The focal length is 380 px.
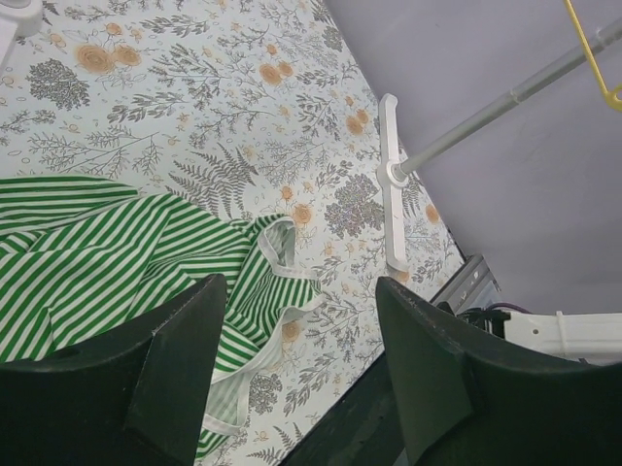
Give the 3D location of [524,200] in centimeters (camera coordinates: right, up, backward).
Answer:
(41.7, 6.8, -71.4)

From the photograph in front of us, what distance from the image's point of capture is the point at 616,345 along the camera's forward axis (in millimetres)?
437

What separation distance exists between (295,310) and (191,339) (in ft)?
1.148

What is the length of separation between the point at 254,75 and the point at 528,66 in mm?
458

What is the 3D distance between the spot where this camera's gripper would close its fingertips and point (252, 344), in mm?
253

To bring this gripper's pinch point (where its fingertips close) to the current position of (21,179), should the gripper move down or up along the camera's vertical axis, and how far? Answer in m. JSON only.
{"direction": "up", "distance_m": 0.073}

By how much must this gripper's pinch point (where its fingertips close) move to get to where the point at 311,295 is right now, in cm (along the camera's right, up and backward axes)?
(1.2, -5.6, -33.0)

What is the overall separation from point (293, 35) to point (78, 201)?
491 millimetres

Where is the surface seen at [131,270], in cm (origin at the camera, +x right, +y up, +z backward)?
(-15.5, -3.1, -34.3)

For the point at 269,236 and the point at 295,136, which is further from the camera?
the point at 295,136

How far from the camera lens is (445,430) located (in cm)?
7.8

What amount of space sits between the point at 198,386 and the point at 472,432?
0.079 meters

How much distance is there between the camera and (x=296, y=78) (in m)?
0.655

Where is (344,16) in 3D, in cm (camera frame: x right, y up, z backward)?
(8.8, 47.4, -81.3)

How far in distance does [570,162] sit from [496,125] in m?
0.138

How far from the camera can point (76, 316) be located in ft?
1.060

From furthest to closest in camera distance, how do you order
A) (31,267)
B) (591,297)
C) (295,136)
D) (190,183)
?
1. (591,297)
2. (295,136)
3. (190,183)
4. (31,267)

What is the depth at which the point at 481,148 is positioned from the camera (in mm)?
730

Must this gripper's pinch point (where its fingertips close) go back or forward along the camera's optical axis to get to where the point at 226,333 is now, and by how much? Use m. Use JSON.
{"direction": "forward", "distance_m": 0.214}

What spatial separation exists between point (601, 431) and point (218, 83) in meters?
0.584

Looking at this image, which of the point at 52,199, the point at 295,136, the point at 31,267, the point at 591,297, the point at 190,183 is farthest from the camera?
the point at 591,297

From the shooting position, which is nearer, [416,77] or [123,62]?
[123,62]

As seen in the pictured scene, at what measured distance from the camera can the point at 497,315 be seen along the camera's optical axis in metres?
0.521

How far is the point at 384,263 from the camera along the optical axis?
64.1 cm

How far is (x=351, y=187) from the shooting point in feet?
2.133

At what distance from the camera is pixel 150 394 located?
0.079 metres

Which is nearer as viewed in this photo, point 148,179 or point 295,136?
point 148,179
